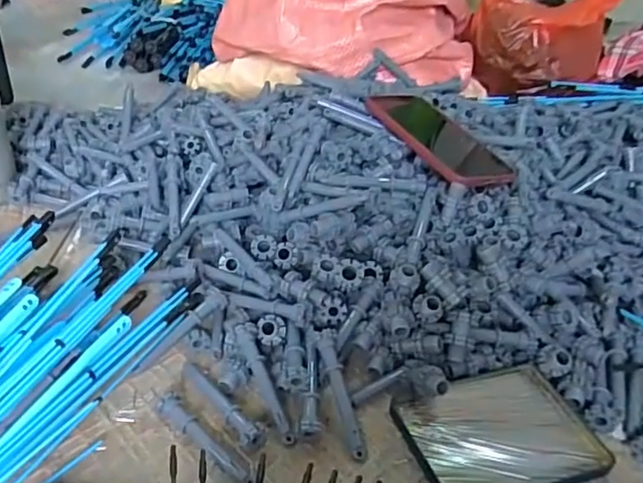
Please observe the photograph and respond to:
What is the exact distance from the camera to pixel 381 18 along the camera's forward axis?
758mm

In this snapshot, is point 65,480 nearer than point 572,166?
Yes

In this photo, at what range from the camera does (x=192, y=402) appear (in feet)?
1.47

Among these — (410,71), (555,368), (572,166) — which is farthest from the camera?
(410,71)

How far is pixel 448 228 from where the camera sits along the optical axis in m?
0.54

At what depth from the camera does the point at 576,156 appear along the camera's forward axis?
0.68 metres

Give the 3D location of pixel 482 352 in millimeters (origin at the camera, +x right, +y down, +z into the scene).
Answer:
(128, 90, 491)

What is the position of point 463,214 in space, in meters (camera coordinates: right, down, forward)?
(0.128, -0.025, 0.553)

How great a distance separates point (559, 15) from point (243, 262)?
0.57 metres

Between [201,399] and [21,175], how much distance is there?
0.39 m

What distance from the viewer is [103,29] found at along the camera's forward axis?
1.05 metres

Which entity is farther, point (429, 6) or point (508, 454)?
point (429, 6)

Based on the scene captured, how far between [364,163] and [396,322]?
0.18 meters

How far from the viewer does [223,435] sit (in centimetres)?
42.5

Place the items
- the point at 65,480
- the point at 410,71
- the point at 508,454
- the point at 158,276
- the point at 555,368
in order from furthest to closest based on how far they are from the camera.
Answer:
the point at 410,71
the point at 158,276
the point at 555,368
the point at 508,454
the point at 65,480

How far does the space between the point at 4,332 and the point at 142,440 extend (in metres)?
0.13

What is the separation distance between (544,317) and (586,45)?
1.705 feet

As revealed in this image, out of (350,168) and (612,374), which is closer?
(612,374)

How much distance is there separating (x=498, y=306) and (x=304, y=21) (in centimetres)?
44.7

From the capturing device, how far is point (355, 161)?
0.59 meters

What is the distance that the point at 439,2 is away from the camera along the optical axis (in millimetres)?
792

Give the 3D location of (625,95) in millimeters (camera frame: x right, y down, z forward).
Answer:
(384, -186, 794)

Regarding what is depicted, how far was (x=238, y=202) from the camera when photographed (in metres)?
0.59
